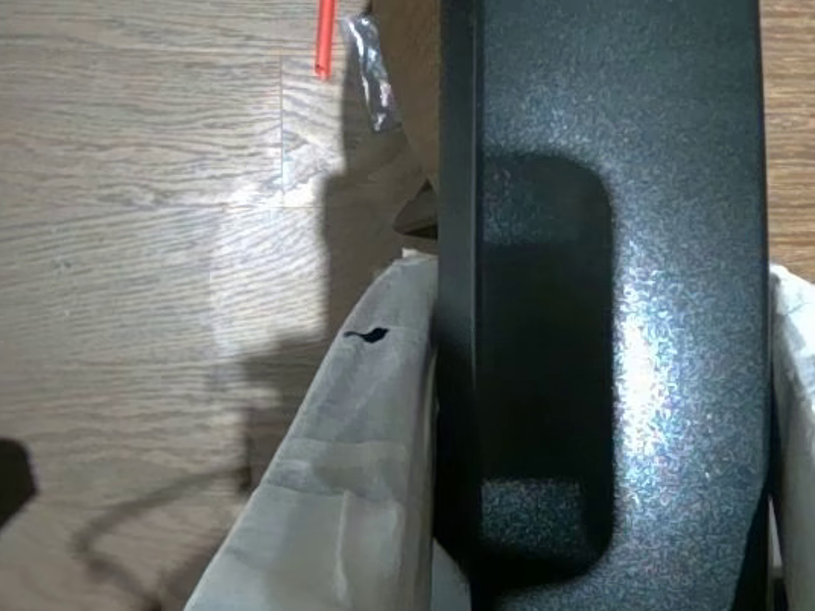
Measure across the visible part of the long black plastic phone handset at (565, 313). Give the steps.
Actual size ≈ 3.3 cm
Edge pixels: (436, 315), (766, 311)
Size in pixels = √((766 − 436)² + (315 − 311)²) = 330 px
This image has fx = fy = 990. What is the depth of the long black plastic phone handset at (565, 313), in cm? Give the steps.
Depth = focal length × actual size / size in pixels = 990 × 3.3 / 330 = 9.9 cm
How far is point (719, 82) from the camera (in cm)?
9.9
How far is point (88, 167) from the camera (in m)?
0.825
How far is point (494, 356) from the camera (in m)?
0.095
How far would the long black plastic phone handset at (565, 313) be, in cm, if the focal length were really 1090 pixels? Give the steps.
Depth = focal length × actual size / size in pixels = 1090 × 3.3 / 330 = 10.9 cm
